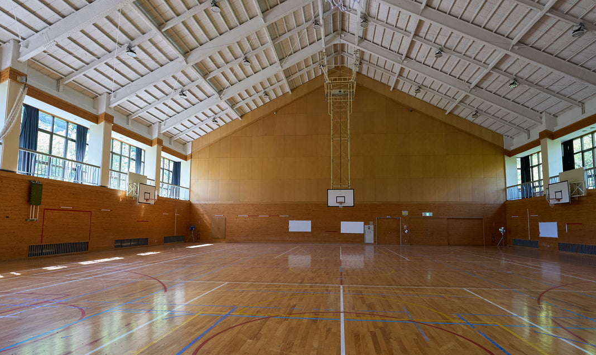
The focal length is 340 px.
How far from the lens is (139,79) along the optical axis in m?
16.7

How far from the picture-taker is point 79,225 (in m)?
15.4

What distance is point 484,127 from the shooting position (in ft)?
75.9

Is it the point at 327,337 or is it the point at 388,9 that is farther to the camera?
the point at 388,9

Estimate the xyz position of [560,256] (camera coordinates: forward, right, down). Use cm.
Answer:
(1538, 1238, 376)

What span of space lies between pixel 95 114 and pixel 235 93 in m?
7.52

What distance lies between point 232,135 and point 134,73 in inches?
383

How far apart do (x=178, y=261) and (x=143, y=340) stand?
361 inches

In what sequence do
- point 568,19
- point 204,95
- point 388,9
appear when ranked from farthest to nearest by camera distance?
point 204,95, point 388,9, point 568,19

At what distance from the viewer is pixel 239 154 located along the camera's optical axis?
25.3 m

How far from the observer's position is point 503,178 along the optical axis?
22915 millimetres

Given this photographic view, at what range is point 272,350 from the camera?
12.9 feet

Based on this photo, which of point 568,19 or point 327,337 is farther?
point 568,19

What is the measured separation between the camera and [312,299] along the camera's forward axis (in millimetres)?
6644

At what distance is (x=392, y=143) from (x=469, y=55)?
27.3 ft

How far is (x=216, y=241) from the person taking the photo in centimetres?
2435

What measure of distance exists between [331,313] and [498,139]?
22369 mm

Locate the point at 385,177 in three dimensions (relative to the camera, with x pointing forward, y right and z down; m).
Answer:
(23.77, 6.26, 0.06)

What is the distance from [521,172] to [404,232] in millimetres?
9124

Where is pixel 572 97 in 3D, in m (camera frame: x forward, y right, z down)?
(16.34, 13.46, -3.91)

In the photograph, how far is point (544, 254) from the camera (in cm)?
1668

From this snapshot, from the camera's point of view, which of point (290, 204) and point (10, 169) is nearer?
point (10, 169)

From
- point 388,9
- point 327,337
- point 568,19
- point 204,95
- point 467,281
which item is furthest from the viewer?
point 204,95
